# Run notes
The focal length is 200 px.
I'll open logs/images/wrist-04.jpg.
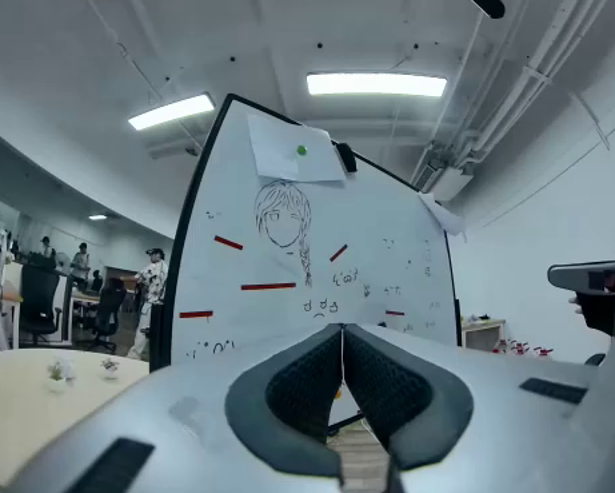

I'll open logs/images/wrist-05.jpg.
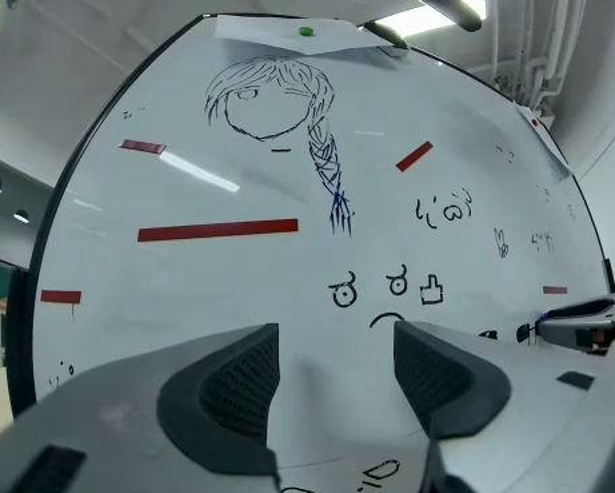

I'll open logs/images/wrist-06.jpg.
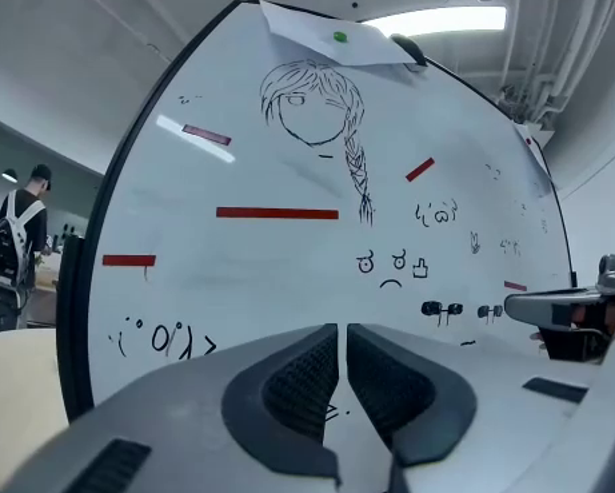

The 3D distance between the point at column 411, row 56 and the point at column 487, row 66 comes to 259.3 centimetres.
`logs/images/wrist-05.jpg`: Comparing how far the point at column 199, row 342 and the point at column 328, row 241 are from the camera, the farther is the point at column 328, row 241.
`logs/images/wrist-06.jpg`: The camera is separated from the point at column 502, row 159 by 33.4 centimetres.
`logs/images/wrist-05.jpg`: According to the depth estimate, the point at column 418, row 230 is 16.7 centimetres from the camera.
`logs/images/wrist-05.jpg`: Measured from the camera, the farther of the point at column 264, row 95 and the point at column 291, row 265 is the point at column 264, row 95.
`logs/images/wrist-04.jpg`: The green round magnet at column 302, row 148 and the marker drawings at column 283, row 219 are 24.4 centimetres apart.
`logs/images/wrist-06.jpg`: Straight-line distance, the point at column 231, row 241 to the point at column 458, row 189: 34.5 centimetres.
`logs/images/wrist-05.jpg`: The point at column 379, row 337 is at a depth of 13.8 centimetres.
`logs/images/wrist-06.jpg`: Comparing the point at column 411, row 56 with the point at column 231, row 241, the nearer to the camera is the point at column 231, row 241.
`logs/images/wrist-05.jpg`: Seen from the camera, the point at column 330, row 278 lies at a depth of 14.7 centimetres.
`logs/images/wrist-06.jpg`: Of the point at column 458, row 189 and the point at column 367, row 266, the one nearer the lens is the point at column 367, row 266.
